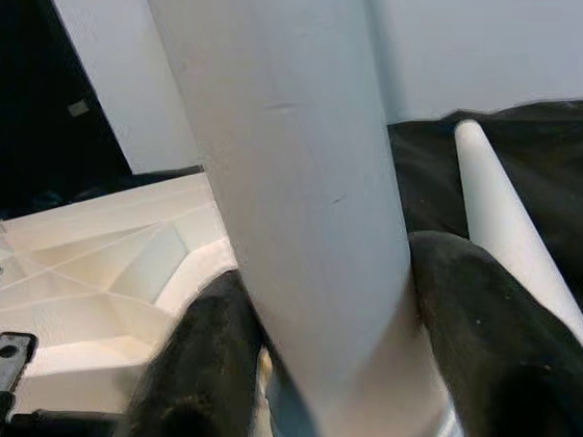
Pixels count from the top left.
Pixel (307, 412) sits 8.5 cm from the camera.
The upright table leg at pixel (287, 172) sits 6.6 cm from the camera.
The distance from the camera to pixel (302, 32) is 6.2 cm.
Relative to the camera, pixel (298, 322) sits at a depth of 7.7 cm.
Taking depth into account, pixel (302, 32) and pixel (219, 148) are 2.2 cm apart.
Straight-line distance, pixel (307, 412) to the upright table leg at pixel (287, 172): 5.0 cm.
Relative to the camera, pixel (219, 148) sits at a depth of 6.8 cm.
